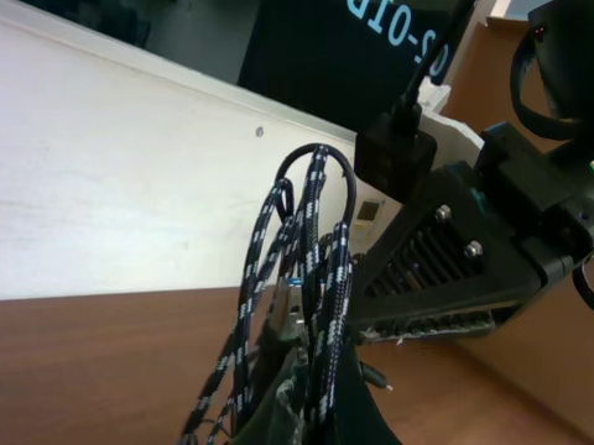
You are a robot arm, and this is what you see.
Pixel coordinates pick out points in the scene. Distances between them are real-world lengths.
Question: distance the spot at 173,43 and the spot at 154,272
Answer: I'd say 0.384 m.

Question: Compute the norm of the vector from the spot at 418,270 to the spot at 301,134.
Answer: About 0.670 m.

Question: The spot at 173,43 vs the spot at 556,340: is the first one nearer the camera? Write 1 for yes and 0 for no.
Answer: 1

